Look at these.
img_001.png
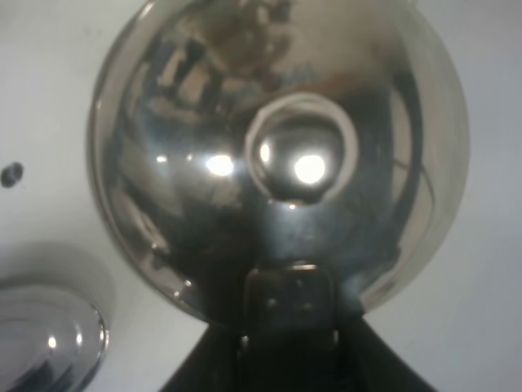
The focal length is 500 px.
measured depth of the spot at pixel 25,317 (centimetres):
22.6
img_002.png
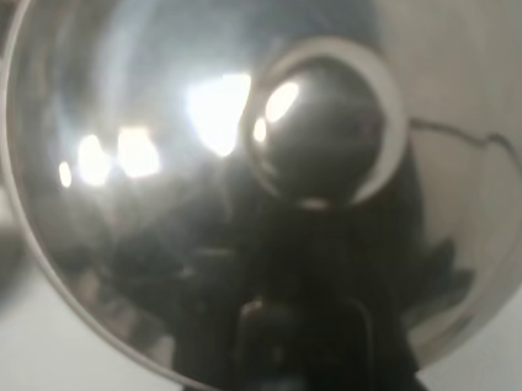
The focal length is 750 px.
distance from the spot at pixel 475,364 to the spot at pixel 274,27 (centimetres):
26.9
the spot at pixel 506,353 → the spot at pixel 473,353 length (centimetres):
2.0
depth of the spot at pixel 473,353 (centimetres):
35.9
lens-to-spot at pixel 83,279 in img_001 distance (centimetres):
23.8
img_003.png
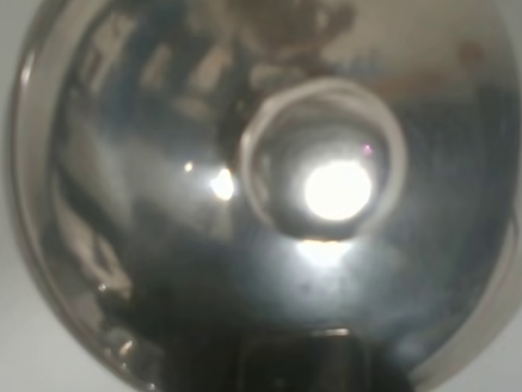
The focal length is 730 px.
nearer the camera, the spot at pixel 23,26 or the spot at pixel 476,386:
spot at pixel 23,26
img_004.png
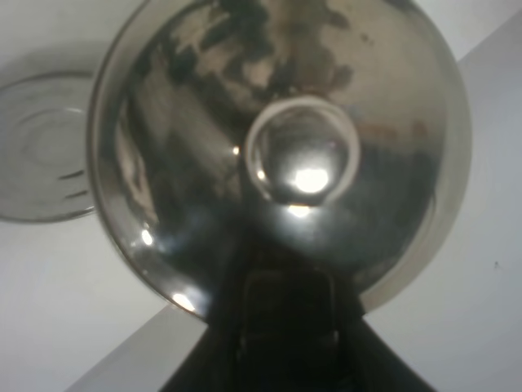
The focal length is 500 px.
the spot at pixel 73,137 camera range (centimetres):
23.2
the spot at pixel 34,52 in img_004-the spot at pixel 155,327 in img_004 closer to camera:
spot at pixel 34,52 in img_004
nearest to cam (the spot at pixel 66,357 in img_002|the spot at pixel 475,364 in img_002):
spot at pixel 66,357 in img_002
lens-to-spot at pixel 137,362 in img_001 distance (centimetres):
29.4
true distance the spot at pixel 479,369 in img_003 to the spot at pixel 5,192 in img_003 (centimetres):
19.7
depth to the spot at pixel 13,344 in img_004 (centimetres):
36.9
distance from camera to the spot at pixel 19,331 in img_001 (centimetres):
22.7
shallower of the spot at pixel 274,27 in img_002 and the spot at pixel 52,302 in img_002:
spot at pixel 274,27 in img_002
